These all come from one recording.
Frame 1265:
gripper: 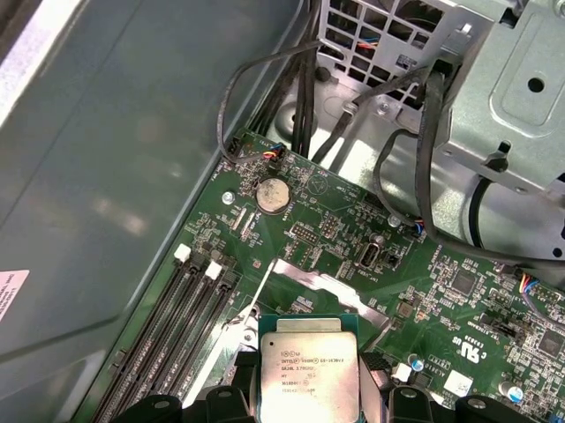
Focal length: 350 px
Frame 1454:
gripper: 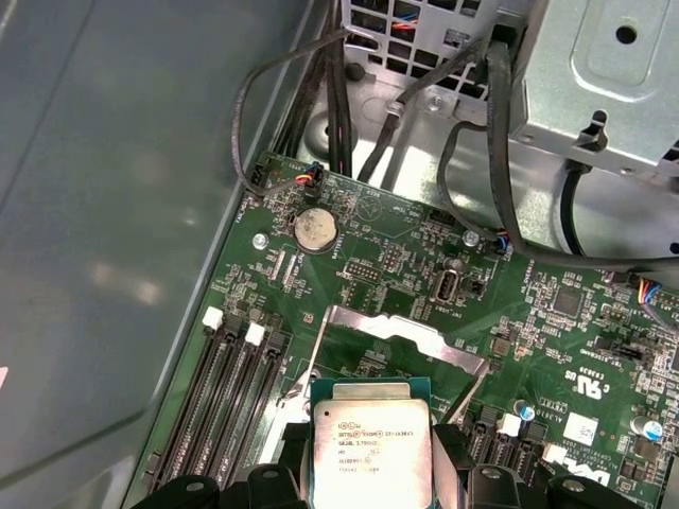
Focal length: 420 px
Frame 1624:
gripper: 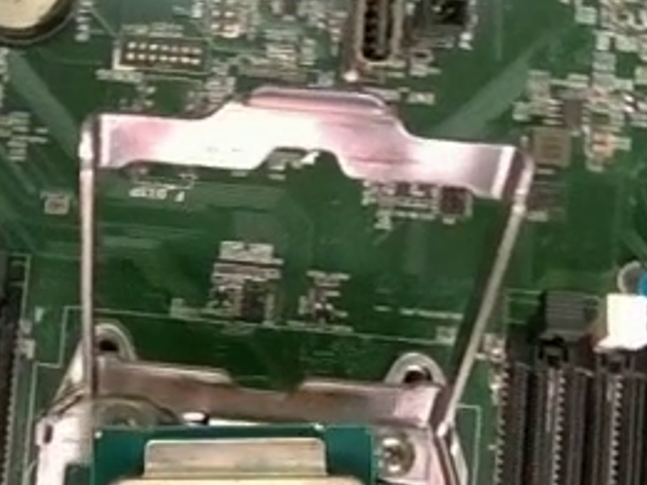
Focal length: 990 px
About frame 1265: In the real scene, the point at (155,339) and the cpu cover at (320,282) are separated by ten centimetres, point to point.
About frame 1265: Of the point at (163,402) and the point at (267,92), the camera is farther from the point at (267,92).
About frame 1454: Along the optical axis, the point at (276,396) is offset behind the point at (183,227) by three centimetres.
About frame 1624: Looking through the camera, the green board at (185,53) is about eighteen centimetres away.
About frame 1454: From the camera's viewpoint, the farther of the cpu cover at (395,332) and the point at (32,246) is the cpu cover at (395,332).
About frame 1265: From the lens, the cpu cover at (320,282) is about twenty centimetres away.
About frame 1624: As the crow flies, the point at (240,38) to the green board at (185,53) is one centimetre.
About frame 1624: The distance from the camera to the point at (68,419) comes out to seventeen centimetres.
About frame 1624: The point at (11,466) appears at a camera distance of seventeen centimetres.
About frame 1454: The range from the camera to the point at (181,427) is nineteen centimetres.
